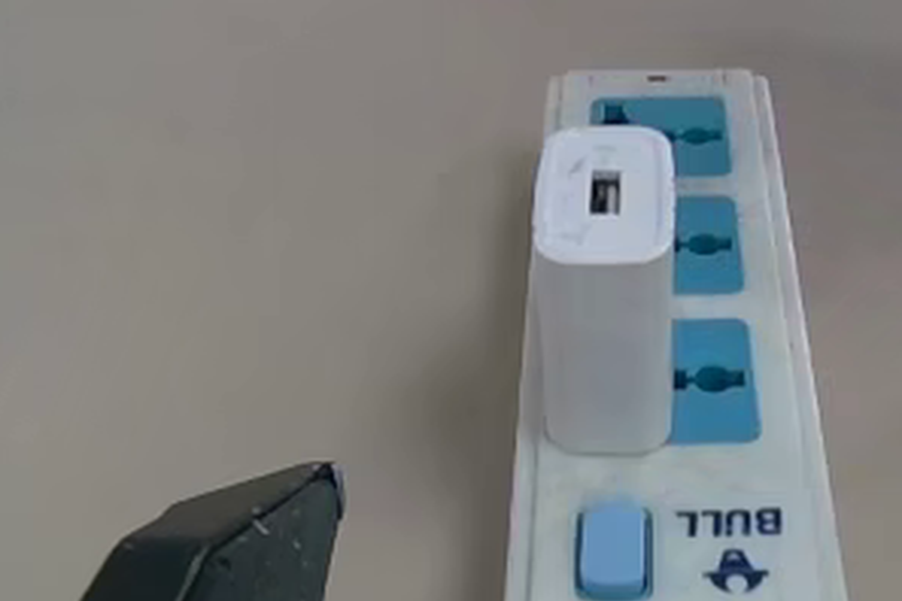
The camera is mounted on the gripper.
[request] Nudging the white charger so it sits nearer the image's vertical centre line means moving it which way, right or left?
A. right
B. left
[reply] B.
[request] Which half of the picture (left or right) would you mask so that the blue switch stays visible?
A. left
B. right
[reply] A.
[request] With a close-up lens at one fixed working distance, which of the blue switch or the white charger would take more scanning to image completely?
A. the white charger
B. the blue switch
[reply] A.
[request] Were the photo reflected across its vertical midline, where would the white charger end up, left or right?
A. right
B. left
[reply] B.
